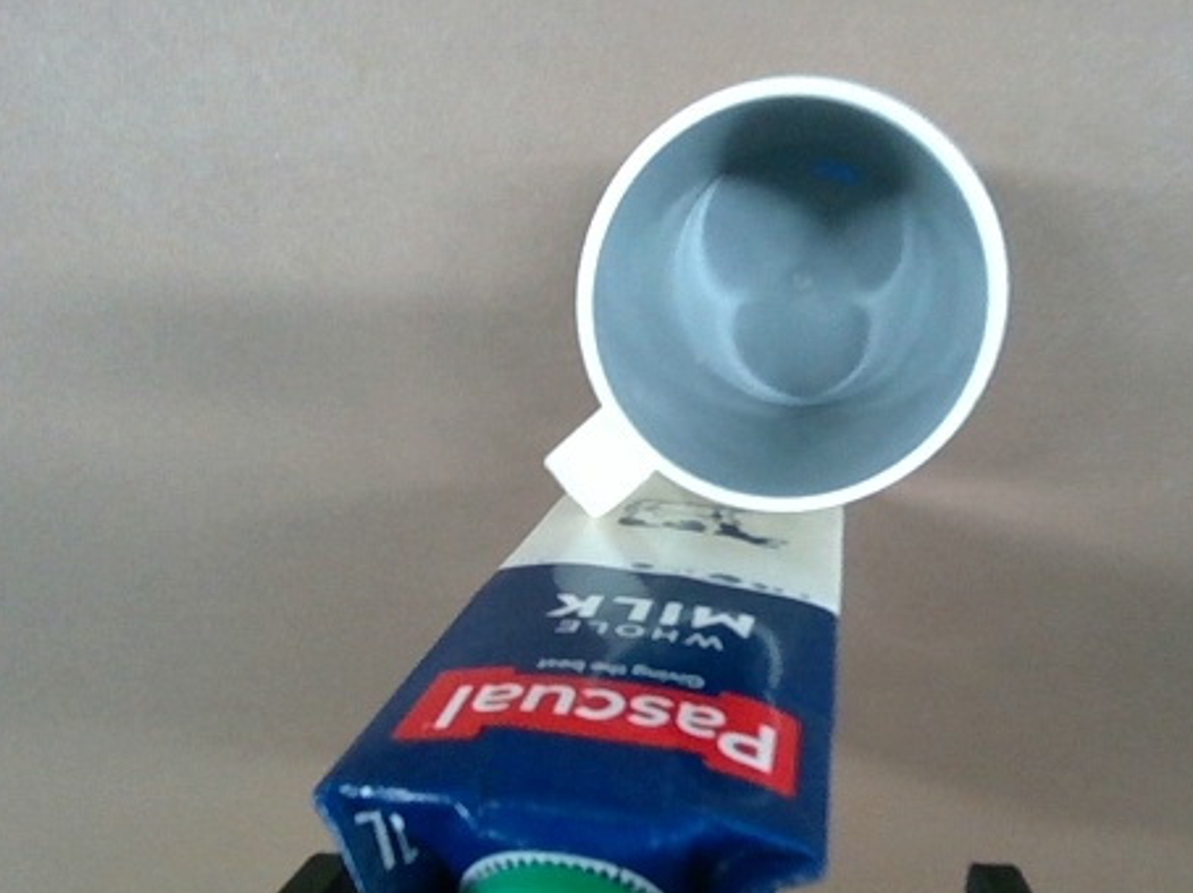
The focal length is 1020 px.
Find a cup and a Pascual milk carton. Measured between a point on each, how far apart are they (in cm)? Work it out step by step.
Cup: pixel (789, 284), depth: about 27.7 cm
Pascual milk carton: pixel (605, 815), depth: about 12.2 cm
Offset in the image plane: about 10.6 cm
Depth offset = 27.7 - 12.2 = 15.5 cm
Total distance = sqrt(offset in the image plane^2 + depth offset^2) = sqrt(10.6^2 + 15.5^2) = 18.8 cm
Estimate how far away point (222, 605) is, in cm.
33.1
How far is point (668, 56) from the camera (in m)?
0.267
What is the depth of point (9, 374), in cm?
31.5
